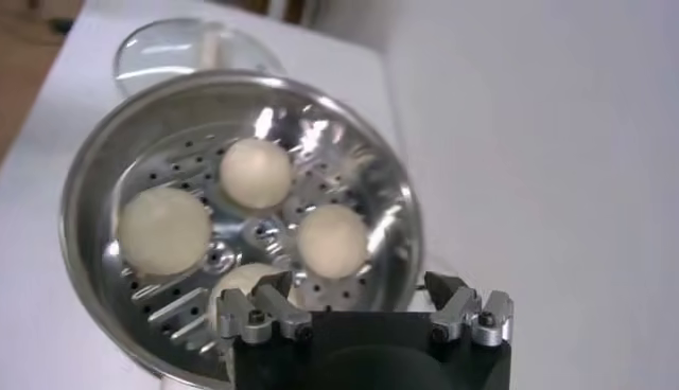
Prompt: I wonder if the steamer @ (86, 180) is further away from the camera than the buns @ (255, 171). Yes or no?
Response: no

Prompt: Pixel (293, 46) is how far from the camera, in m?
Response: approximately 0.74 m

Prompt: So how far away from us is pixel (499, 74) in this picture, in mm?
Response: approximately 496 mm

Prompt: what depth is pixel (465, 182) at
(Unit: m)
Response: approximately 0.53 m

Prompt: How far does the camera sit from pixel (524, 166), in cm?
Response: approximately 43 cm

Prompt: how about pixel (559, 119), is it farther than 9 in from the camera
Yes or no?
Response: yes

